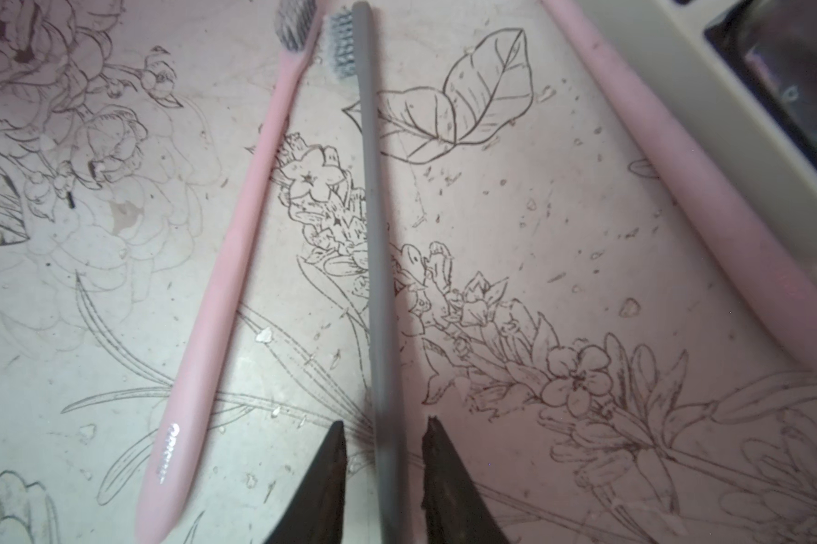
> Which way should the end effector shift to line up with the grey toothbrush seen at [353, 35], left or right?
left
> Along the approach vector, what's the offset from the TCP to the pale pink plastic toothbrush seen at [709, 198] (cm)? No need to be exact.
3
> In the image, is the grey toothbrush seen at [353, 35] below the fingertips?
no
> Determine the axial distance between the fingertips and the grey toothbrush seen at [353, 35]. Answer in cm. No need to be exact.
7
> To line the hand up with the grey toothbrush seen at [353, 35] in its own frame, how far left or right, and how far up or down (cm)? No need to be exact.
1 left, 11 up
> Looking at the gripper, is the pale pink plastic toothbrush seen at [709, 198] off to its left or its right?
right
